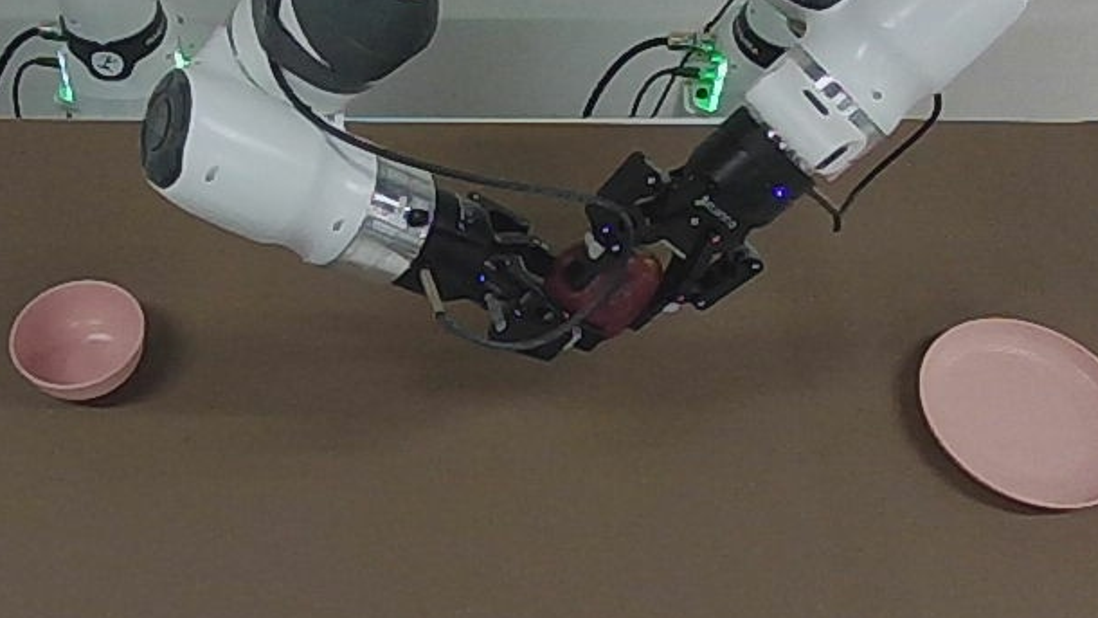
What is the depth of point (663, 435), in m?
1.008
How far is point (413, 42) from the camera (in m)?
0.660
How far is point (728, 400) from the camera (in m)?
1.029
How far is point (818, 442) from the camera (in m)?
1.003
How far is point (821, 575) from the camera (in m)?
0.928
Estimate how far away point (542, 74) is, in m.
2.032
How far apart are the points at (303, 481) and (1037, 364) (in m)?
0.698
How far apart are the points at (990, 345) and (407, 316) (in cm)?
55.8
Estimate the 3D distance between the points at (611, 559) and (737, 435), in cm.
17.8
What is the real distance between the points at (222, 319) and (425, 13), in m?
0.501
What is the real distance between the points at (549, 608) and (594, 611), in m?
0.037
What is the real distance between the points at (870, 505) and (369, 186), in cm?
56.1
